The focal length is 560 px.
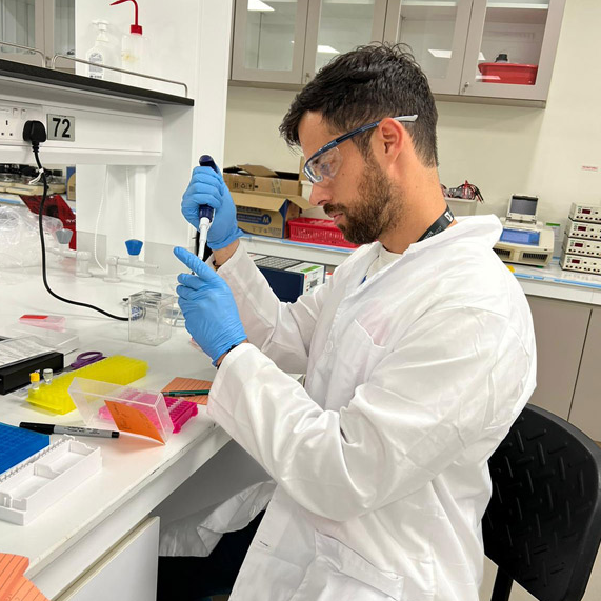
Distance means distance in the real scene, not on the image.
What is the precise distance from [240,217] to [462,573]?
2441 millimetres

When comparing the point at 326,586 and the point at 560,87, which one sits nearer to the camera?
the point at 326,586

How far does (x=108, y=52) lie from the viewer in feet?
5.42

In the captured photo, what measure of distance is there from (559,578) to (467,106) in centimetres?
277

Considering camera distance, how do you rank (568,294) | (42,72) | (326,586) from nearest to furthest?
1. (326,586)
2. (42,72)
3. (568,294)

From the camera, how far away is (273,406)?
87 centimetres

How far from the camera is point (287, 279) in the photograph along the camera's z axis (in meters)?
1.57

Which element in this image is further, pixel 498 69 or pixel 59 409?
pixel 498 69

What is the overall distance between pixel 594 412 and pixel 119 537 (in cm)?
243

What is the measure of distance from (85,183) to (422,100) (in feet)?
4.17

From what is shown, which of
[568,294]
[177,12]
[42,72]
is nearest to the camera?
[42,72]

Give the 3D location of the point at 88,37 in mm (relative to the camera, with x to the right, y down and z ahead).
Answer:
(-674, -838, 1788)

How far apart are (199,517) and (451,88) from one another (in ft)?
8.04

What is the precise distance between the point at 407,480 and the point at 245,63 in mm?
2907

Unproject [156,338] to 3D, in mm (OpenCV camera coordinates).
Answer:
(-334, 88, 1305)

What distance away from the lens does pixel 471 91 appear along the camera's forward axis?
281 cm

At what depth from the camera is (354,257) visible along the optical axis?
130 cm

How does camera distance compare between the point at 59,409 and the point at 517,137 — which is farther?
the point at 517,137

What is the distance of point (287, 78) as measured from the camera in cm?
310

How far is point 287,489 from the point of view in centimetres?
84

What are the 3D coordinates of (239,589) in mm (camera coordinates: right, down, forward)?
(-101, 480, 938)

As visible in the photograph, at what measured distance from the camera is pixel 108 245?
1.86 m

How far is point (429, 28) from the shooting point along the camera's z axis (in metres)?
2.91
